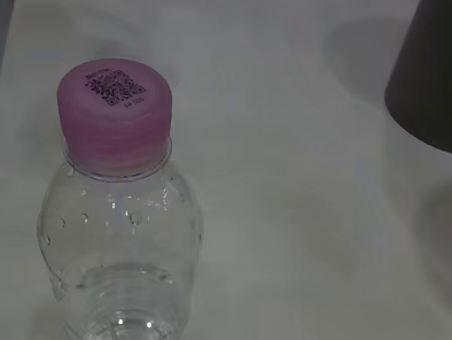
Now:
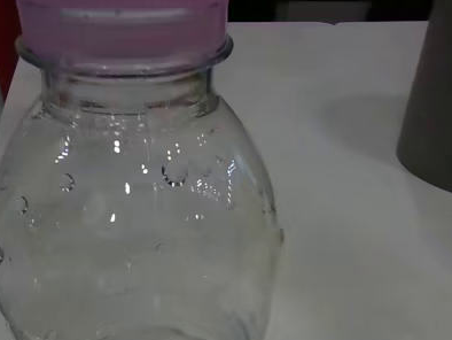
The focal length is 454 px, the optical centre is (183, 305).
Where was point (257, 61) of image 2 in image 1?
out of view
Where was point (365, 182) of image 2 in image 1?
[348, 123]
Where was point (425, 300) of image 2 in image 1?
[366, 242]
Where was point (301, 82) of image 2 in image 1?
out of view
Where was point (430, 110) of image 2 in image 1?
[416, 62]
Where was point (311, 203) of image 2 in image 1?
[293, 142]
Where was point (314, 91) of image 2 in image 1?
[327, 12]
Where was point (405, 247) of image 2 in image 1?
[365, 192]
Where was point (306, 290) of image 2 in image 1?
[271, 223]
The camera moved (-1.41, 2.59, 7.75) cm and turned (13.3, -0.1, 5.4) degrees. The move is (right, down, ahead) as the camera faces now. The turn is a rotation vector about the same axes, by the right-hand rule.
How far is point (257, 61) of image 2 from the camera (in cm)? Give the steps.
Match in image 1: out of view, so can't triangulate
Depth by eye ~ 70.7 cm
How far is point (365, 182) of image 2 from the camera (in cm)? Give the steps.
Match in image 1: (348, 123)
Lens distortion: small
Without the rotation = (348, 123) rotated by (-13.3, 0.1, -5.4) degrees = (326, 223)
Shift in y = 223 - 182 = 41 px
Pixels from centre = 223 - 305 = -82 px
Depth = (focal length * move down - pixels from centre * move ahead) / shift = (454 * 2.59 - (-82) * 7.75) / 41 = (1175.86 - (-635.5)) / 41 = 1811.36 / 41 = 44.2 cm
